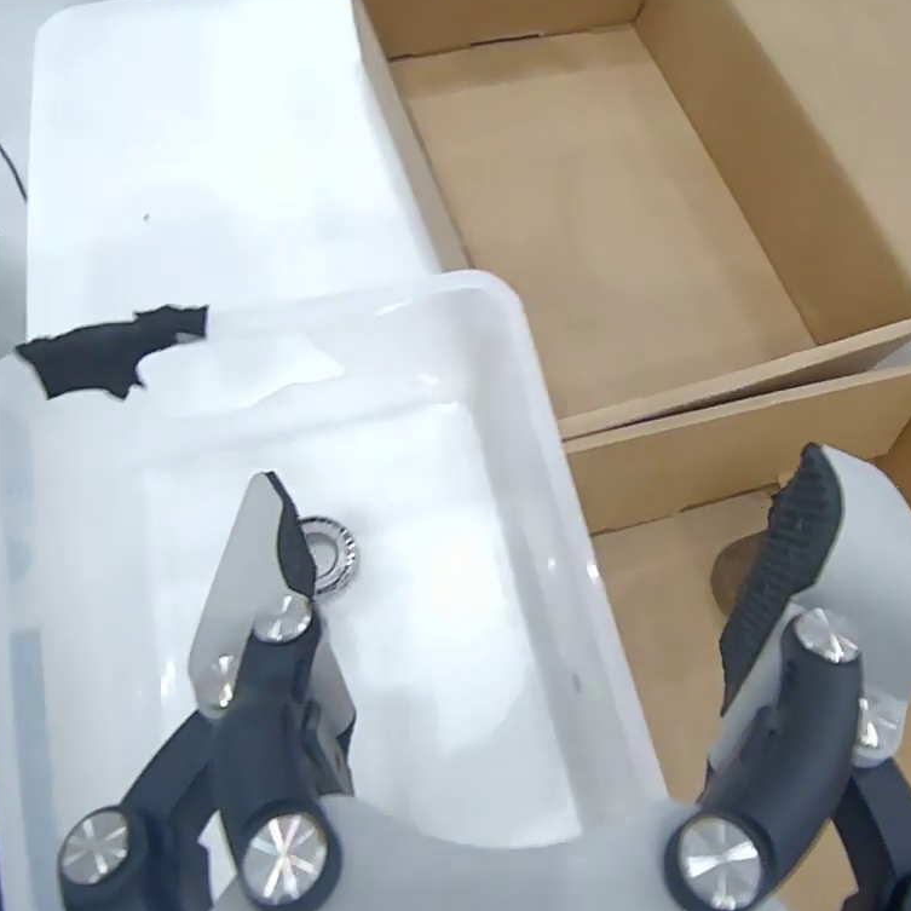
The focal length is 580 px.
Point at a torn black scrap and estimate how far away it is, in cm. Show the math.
Position in the image: (109, 350)
Endpoints: (37, 379), (202, 338)
Span in the image = √((202 - 37)² + (379 - 338)²) = 170 px
Actual span ≈ 6.3 cm
Distance from the camera = focal length × actual span / span in the image = 580 × 6.3 / 170 = 21.5 cm
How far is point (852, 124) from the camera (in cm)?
30.8
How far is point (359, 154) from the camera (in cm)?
35.4
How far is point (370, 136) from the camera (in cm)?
35.9
